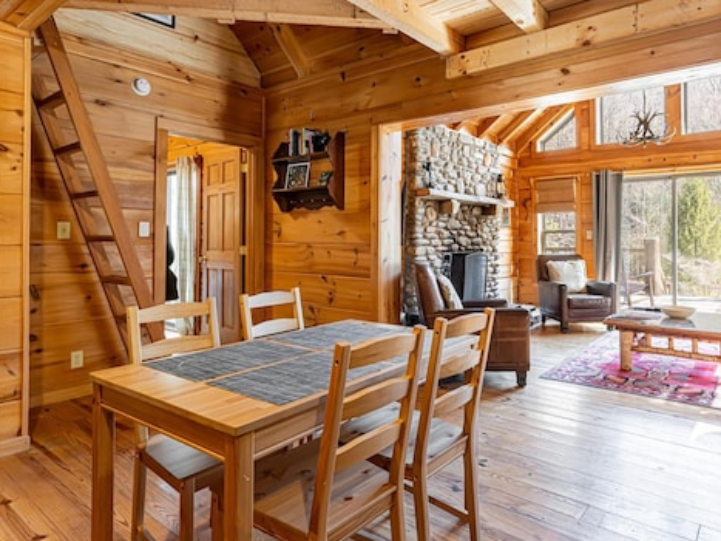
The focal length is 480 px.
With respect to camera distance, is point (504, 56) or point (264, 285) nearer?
point (504, 56)

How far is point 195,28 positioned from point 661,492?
4.71 m

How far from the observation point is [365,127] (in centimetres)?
397

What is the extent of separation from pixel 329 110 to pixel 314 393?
3.34 meters

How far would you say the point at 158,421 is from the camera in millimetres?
1365

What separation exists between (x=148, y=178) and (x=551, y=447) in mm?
3548

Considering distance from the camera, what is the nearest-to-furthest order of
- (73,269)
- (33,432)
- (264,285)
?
(33,432)
(73,269)
(264,285)

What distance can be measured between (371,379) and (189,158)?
16.1 feet

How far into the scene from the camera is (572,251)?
7681 millimetres

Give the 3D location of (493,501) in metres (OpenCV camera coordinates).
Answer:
(0.61, 1.06, 2.15)

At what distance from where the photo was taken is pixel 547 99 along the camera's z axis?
316 centimetres

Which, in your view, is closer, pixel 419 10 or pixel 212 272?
pixel 419 10

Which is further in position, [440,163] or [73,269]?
[440,163]

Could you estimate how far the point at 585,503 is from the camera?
6.91 feet

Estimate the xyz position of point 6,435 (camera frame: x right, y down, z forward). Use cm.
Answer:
(-193, 91, 276)

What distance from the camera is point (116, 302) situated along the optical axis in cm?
345

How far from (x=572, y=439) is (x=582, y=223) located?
5.51m

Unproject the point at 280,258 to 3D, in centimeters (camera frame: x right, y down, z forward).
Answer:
(-74, -11, 458)

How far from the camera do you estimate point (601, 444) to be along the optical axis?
2.74m

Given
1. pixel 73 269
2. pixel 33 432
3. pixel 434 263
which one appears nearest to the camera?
pixel 33 432

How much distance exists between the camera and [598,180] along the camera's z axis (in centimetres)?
718

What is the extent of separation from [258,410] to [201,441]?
166mm

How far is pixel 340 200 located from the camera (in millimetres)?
4105
